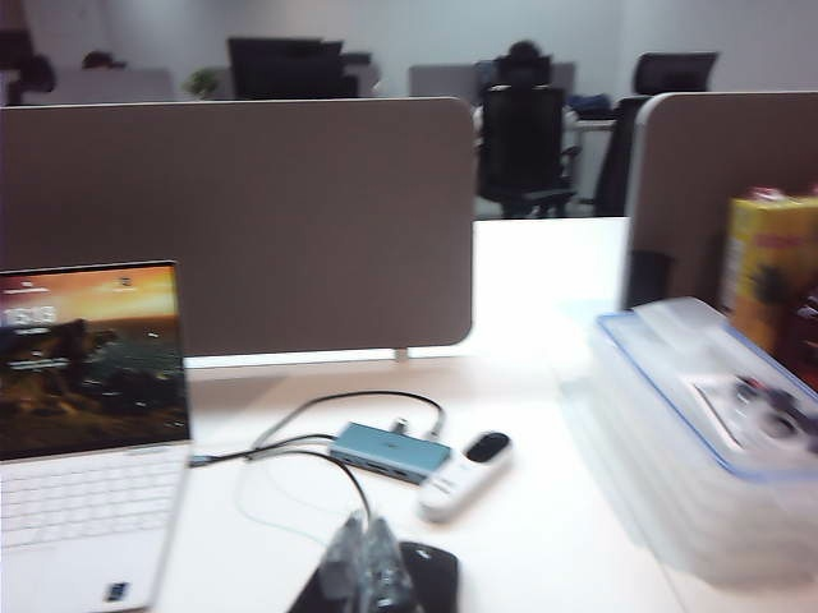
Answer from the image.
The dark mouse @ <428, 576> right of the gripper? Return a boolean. True
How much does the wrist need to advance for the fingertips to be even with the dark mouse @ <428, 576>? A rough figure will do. 8 in
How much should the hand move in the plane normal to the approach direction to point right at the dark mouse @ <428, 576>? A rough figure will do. Right: 1 in; down: 12 in
